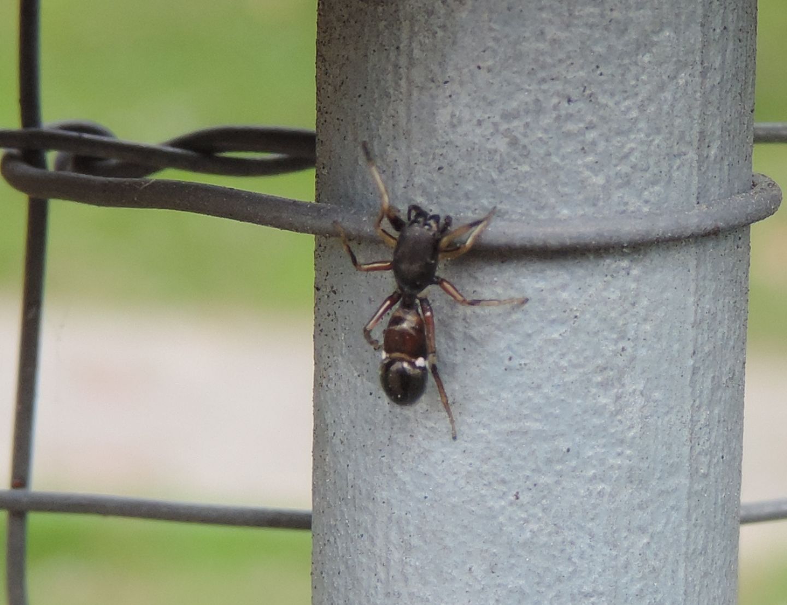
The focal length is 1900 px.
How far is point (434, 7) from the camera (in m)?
0.10
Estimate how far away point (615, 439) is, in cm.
9.9
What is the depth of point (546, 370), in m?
0.10
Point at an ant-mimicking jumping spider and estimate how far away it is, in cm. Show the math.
Position in the image: (409, 287)
Endpoints: (364, 141), (411, 403)
Size in the image = sqrt((411 - 364)**2 + (403 - 141)**2) = 266 px
Actual size ~ 1.4 cm
Distance = focal length * actual size / size in the image = 1900 * 1.4 / 266 = 10.0 cm
